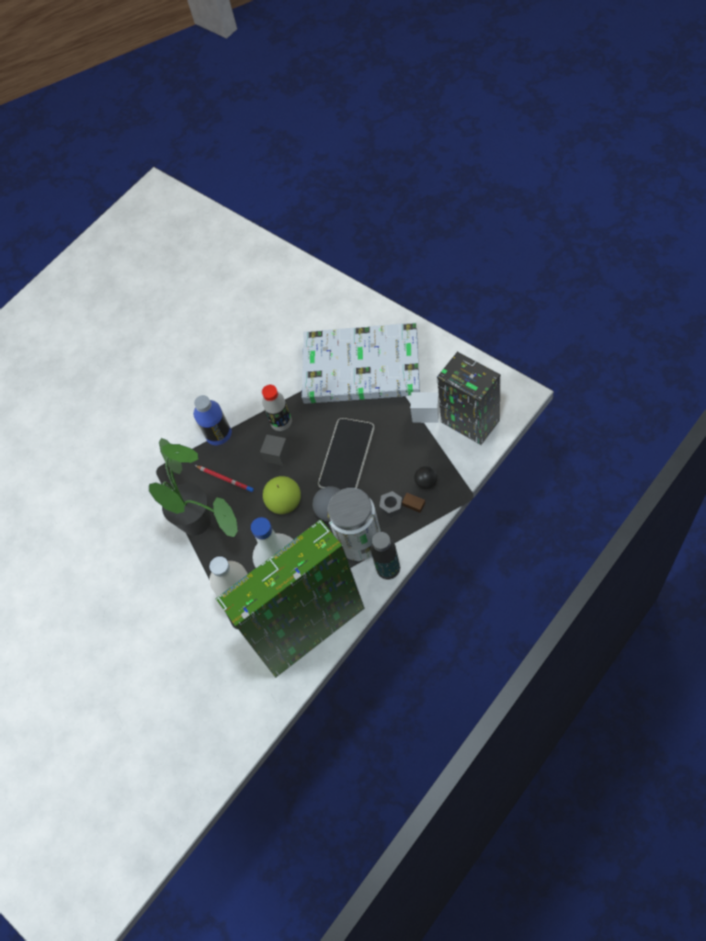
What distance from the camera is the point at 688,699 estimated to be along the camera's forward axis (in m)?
2.163

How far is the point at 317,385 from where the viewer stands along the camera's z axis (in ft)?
6.135

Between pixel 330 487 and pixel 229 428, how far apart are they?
0.882 feet

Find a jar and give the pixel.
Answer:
(353,522)

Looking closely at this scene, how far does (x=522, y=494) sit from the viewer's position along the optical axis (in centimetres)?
245.2

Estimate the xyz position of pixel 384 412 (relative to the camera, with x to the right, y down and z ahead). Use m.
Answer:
(0.063, -0.115, 1.848)

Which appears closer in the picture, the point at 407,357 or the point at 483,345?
the point at 407,357

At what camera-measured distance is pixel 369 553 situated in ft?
5.531

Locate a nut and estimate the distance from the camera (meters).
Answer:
[387,499], 1.748 meters

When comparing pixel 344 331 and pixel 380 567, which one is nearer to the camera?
pixel 380 567

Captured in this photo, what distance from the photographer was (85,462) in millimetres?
1885

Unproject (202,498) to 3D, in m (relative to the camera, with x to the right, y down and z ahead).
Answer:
(-0.276, 0.052, 1.724)

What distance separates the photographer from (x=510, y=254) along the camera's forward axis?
2.818 m

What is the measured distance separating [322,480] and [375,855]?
2.970ft

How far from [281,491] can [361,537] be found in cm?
19.8

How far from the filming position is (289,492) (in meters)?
1.726

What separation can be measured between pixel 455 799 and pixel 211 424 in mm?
906

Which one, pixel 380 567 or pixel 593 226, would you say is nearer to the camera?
pixel 380 567

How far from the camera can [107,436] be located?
190.8 cm
